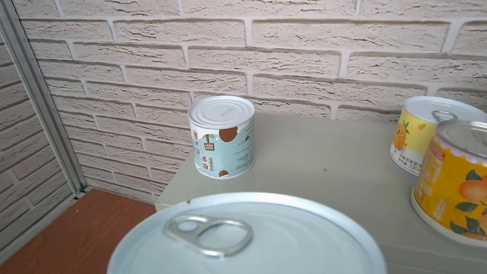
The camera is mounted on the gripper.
estimated width of the light-blue tin at (221, 116) - 66mm.
3D distance between the light-blue tin at (221, 116) and the orange-labelled can at (485, 165) - 217mm.
measured depth of the orange-labelled can at (485, 165) - 159mm.
est. length of the light-blue tin at (221, 116) - 94mm.
